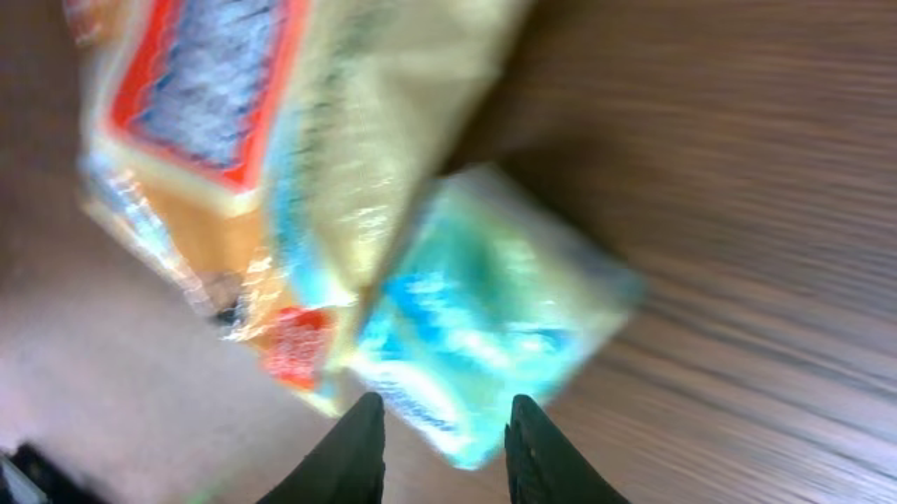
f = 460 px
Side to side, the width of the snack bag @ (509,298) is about 2.1 in.
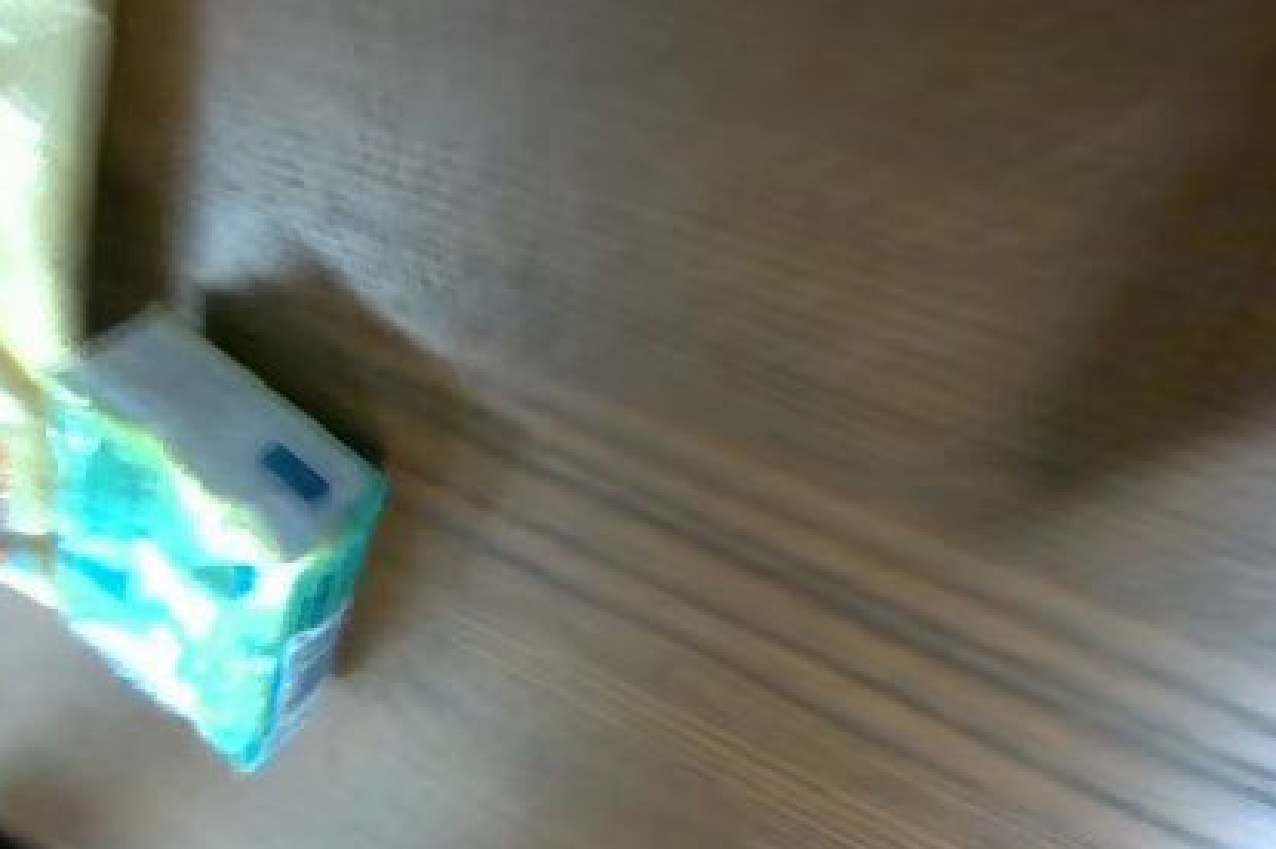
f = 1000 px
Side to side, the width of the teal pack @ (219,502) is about 2.3 in.
